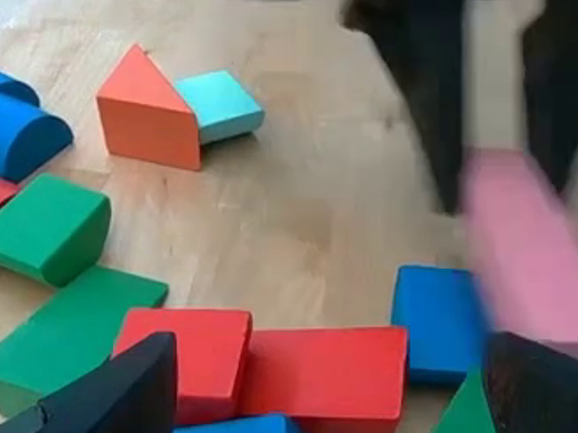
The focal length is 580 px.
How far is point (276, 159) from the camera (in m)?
0.248
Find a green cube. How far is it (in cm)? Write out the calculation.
Location: (43, 237)
Endpoints: (0, 210), (100, 248)
Size in pixels = sqrt((100 - 0)**2 + (248 - 210)**2) = 107 px
Real size ~ 3.5 cm
Depth = focal length * real size / size in pixels = 580 * 3.5 / 107 = 19.0 cm
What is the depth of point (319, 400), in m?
0.155
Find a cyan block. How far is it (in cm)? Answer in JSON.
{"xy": [223, 105], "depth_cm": 24.0}
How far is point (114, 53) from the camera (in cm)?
29.6
